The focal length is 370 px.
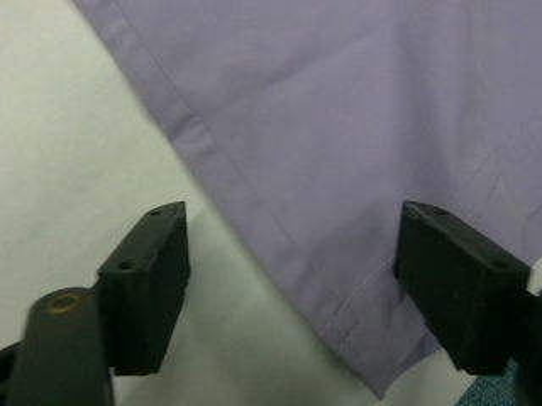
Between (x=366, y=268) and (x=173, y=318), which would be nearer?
(x=173, y=318)

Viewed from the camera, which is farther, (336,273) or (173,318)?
(336,273)

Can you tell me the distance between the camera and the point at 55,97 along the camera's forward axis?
0.118m

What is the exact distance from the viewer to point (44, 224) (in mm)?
109

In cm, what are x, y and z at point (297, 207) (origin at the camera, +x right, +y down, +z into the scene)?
(0.8, 0.1, 11.3)

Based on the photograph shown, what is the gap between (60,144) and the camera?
0.114 metres

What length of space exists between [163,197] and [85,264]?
0.098ft

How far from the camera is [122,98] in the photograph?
11.9cm

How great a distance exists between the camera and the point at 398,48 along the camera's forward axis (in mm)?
127

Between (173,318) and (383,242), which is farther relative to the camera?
(383,242)

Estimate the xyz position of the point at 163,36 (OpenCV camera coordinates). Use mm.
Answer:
(-37, -57, 124)

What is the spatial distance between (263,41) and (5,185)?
0.310ft

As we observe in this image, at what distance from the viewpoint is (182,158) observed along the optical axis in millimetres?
115

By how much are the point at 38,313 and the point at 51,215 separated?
0.193 feet

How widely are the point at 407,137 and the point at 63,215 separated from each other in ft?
0.363

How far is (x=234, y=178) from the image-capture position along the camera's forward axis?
11.4 centimetres

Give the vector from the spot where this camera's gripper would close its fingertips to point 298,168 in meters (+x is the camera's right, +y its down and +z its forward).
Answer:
(0.001, -0.018, 0.002)

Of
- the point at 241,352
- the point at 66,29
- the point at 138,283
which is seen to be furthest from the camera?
the point at 66,29

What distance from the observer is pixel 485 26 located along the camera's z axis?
0.132m

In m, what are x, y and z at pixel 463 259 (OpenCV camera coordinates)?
(0.037, 0.011, 0.071)

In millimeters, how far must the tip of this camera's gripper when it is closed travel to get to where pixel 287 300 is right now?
22

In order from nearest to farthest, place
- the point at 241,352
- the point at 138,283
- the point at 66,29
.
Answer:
the point at 138,283
the point at 241,352
the point at 66,29

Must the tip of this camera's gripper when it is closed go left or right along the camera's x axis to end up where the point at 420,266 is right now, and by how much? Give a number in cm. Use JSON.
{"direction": "right", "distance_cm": 2.7}

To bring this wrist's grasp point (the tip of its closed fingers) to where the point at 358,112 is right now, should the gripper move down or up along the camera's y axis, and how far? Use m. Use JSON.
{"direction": "up", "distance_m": 0.037}

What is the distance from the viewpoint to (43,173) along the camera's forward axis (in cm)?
11.2

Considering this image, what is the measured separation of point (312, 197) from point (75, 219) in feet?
0.237

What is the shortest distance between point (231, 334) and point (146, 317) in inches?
1.77
